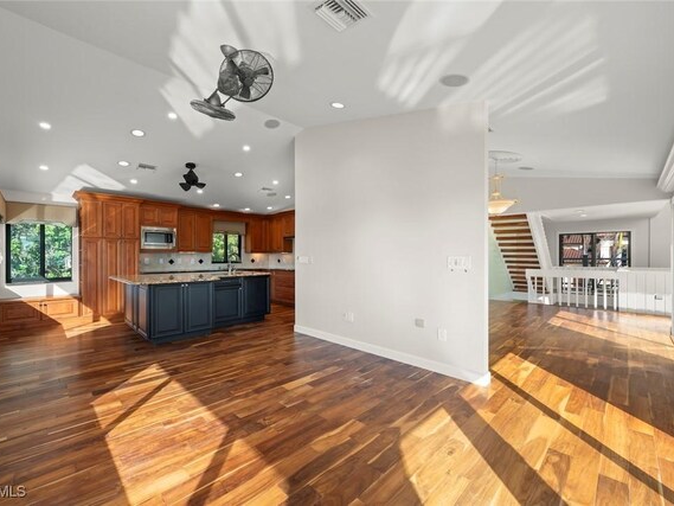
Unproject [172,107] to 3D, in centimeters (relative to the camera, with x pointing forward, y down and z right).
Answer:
(415, -183, -207)

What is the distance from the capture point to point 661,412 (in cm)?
287

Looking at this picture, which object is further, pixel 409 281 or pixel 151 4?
pixel 409 281

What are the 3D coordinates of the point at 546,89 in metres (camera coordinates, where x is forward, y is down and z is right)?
(3.02, -1.42, 1.82)

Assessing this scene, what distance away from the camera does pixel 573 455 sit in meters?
2.23

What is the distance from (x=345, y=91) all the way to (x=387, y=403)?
3.05m

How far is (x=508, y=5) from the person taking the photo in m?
2.08

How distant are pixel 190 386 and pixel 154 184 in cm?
466

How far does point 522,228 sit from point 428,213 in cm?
556

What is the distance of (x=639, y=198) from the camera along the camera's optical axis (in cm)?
636

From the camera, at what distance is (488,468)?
6.76ft

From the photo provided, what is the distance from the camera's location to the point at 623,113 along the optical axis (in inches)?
133

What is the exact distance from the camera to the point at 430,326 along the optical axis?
380 cm

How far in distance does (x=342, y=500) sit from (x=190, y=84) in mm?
4021

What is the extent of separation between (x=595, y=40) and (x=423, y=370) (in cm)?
315

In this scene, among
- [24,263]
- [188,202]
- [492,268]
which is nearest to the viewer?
[24,263]

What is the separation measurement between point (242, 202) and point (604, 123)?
678 cm

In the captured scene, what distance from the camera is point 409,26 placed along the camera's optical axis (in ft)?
7.77

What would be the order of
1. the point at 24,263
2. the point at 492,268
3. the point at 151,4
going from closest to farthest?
the point at 151,4, the point at 24,263, the point at 492,268

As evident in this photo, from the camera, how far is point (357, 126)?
14.6ft

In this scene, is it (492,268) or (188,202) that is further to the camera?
(492,268)

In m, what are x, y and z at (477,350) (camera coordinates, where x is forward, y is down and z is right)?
(3.46, 0.98, 1.41)

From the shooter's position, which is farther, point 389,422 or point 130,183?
point 130,183
